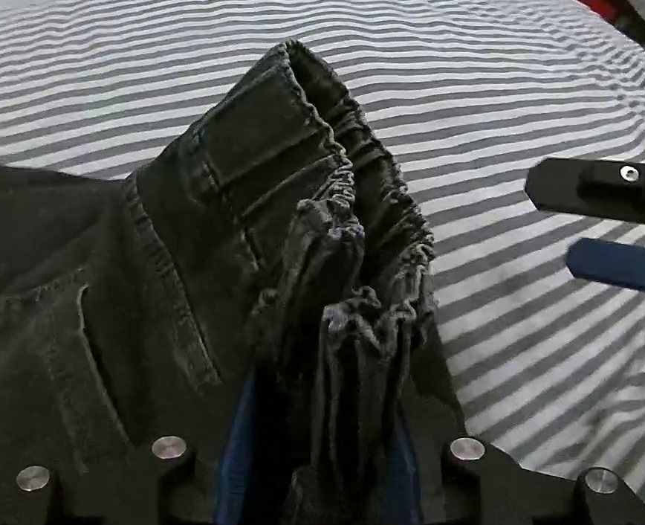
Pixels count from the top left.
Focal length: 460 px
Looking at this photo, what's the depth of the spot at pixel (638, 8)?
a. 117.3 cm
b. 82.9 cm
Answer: a.
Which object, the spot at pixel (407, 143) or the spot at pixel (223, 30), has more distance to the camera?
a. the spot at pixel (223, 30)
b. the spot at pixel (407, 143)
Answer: a.
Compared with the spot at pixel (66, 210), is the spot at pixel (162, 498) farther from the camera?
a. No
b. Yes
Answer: a.
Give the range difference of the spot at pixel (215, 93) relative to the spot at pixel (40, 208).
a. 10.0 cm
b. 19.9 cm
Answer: a.
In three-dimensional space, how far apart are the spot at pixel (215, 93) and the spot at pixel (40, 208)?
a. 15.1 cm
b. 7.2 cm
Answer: a.
